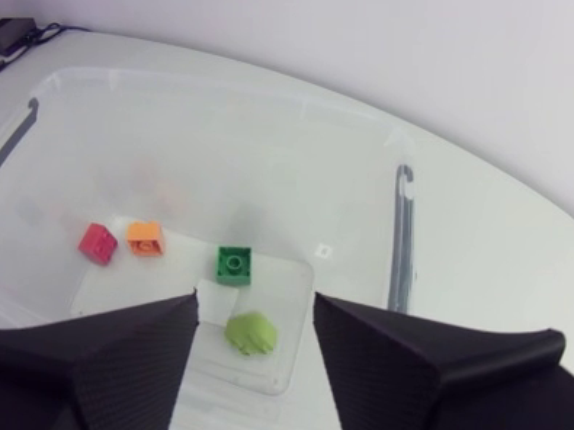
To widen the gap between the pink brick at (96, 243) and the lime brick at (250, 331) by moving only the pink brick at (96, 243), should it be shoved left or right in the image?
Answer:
left
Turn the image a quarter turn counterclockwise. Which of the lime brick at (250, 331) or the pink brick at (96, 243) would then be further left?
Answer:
the pink brick
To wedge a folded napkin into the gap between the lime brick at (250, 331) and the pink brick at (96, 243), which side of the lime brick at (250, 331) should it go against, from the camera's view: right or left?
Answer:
left
